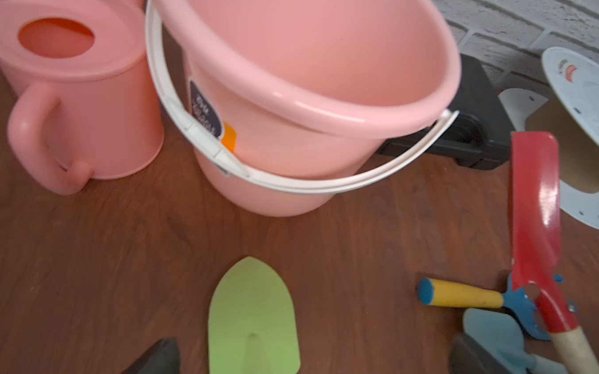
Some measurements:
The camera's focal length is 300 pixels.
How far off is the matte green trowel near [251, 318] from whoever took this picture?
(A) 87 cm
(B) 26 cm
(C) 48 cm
B
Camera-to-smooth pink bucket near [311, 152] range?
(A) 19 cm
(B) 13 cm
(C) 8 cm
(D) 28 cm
A
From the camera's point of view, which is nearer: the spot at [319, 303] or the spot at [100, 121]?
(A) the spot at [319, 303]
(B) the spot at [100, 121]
B
